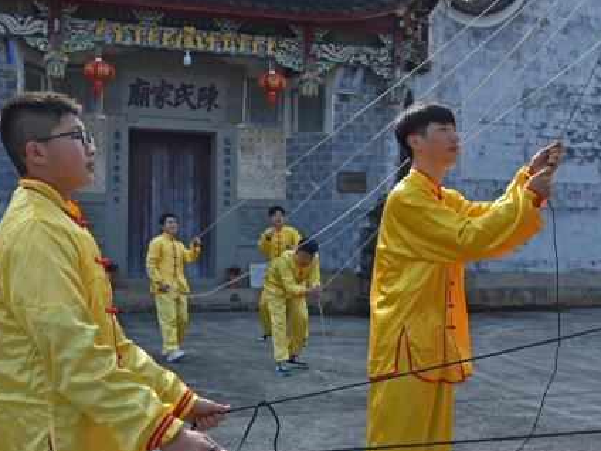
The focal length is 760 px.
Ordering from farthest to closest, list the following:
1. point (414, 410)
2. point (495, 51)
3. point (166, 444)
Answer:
point (495, 51), point (414, 410), point (166, 444)

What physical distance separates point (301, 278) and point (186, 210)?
18.7 ft

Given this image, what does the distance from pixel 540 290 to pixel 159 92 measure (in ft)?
26.0

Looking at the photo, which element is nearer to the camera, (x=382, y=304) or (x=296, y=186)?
(x=382, y=304)

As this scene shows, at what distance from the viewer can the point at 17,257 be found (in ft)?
6.12

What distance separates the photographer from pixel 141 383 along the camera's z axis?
183 cm

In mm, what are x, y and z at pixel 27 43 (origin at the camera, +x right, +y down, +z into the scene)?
(-4087, -2724, 11376)

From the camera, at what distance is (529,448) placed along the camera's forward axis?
4.85 metres

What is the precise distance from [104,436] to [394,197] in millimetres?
1648

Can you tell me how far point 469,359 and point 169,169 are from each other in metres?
10.7

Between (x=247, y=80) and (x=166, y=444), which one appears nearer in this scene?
(x=166, y=444)

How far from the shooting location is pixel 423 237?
3.05 meters

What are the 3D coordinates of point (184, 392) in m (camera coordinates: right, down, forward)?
(-0.32, 0.46, 2.07)

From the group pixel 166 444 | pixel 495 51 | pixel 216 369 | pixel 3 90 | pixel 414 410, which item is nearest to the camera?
pixel 166 444

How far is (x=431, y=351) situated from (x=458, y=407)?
3.16 m

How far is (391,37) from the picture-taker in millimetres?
13205

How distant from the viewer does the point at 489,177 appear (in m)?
14.2

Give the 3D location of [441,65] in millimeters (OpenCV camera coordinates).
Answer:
(2525, -2855, 13907)

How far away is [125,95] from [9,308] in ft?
36.4

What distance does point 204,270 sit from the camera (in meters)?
13.1

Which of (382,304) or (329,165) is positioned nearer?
(382,304)

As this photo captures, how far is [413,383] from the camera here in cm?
302

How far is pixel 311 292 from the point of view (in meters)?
7.76
